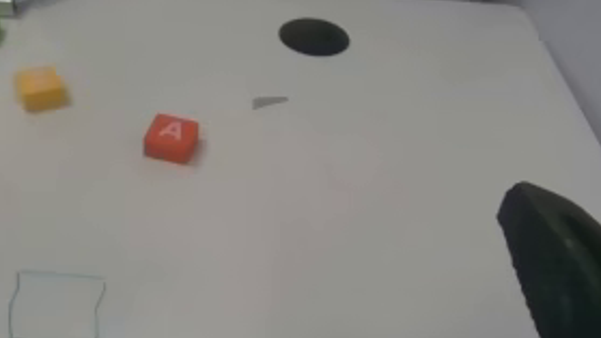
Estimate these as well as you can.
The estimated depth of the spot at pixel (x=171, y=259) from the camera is 40 cm.
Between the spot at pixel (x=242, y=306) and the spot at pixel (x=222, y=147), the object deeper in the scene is the spot at pixel (x=222, y=147).
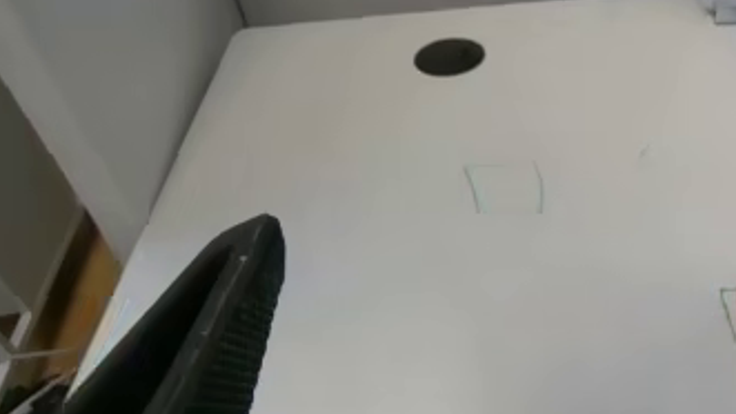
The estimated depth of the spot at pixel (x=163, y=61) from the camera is 58 cm.
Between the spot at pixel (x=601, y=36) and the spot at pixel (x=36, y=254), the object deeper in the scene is the spot at pixel (x=36, y=254).
